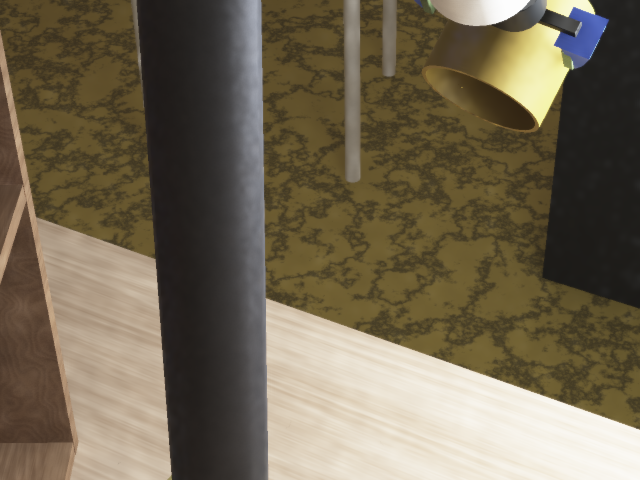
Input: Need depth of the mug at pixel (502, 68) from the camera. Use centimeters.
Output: 84.9
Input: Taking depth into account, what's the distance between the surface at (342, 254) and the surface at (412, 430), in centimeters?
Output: 121.7
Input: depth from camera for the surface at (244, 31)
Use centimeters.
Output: 55.4
